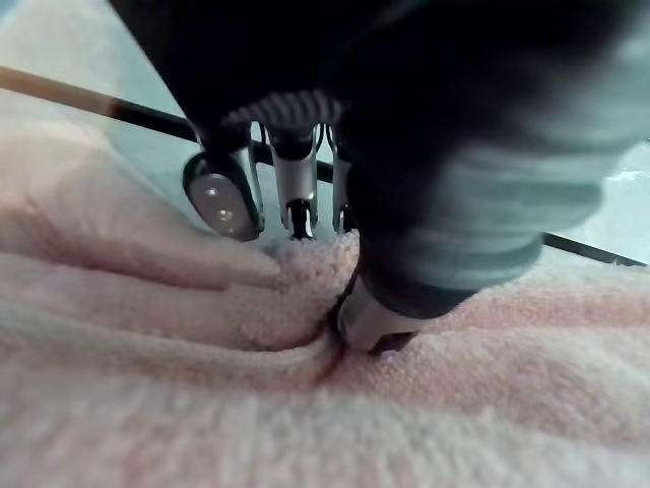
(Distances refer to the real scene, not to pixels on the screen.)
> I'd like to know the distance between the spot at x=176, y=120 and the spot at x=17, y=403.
0.142m
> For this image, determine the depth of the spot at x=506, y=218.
0.062m
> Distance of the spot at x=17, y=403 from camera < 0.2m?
yes
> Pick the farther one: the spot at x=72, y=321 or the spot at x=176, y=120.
the spot at x=176, y=120
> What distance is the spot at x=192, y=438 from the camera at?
0.101m
